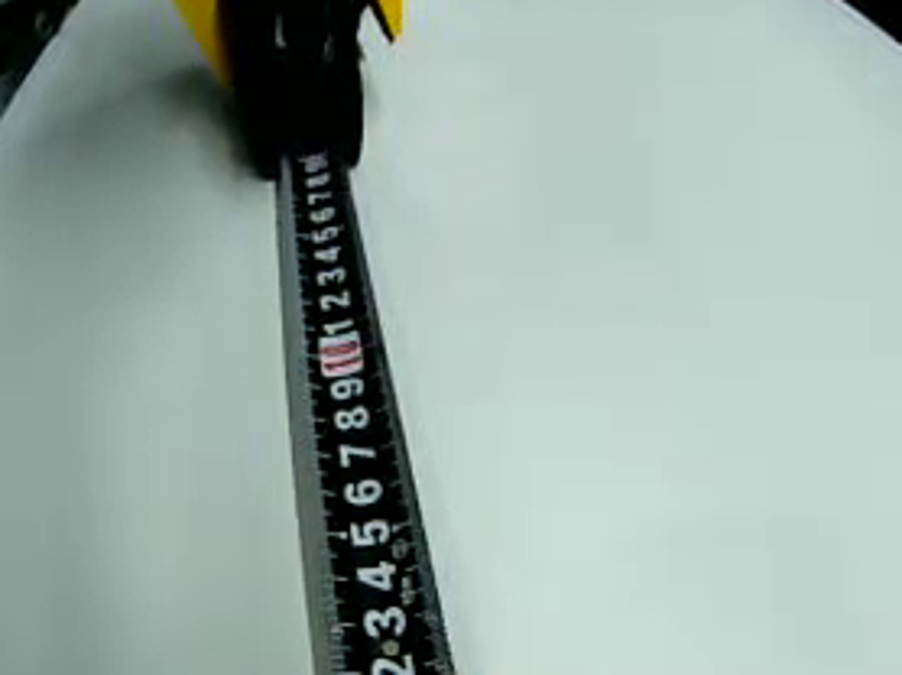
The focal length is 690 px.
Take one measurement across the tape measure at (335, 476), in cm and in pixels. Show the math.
True size ≈ 2.6 cm
Edges: (295, 485), (406, 461)
Size in pixels = √((406 - 295)² + (485 - 461)²) = 114 px
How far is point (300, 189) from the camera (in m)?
0.218
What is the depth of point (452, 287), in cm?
19.1
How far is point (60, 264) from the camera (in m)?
0.209
